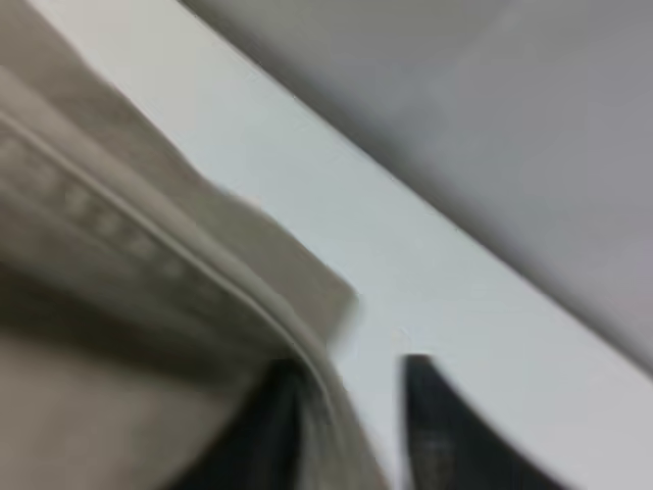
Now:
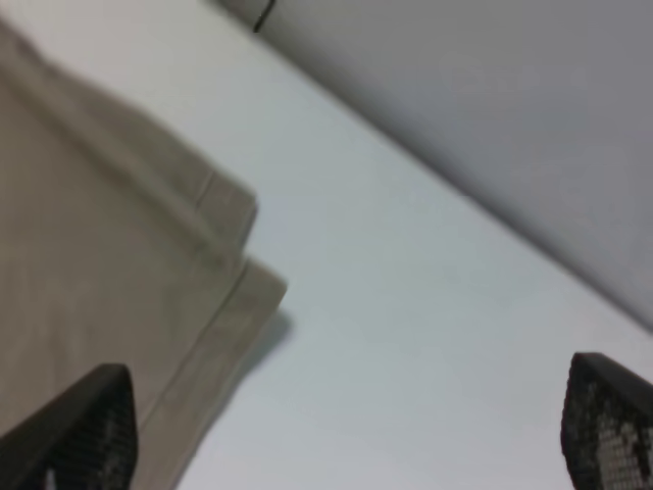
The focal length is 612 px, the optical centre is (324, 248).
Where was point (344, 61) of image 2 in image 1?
[445, 111]
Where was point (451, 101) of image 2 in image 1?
[556, 157]
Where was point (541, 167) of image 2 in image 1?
[648, 232]
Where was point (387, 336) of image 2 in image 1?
[476, 398]
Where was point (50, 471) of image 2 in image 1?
on the gripper
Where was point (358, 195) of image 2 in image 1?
[451, 247]
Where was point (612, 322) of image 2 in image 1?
out of view
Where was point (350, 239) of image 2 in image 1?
[441, 292]
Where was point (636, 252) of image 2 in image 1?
out of view
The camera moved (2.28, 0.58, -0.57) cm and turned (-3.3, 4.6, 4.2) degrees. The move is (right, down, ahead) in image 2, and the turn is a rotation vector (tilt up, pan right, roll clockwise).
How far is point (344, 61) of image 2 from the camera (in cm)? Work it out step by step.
Same point in image 1: (445, 111)
Lens distortion: small
Without the rotation = (445, 111) rotated by (3.3, -4.6, -4.2) degrees = (384, 69)
Shift in x = 384 - 344 = 40 px
Pixels from centre = 384 - 324 = 60 px
Depth = (focal length * move right - pixels from centre * move ahead) / shift = (612 * 2.28 - 60 * (-0.57)) / 40 = (1395.36 - (-34.2)) / 40 = 1429.56 / 40 = 35.7 cm
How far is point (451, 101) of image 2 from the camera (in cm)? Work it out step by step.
Same point in image 1: (556, 157)
Lens distortion: small
Without the rotation = (556, 157) rotated by (3.3, -4.6, -4.2) degrees = (495, 109)
Shift in x = 495 - 451 = 44 px
Pixels from centre = 495 - 324 = 171 px
Depth = (focal length * move right - pixels from centre * move ahead) / shift = (612 * 2.28 - 171 * (-0.57)) / 44 = (1395.36 - (-97.47)) / 44 = 1492.83 / 44 = 33.9 cm
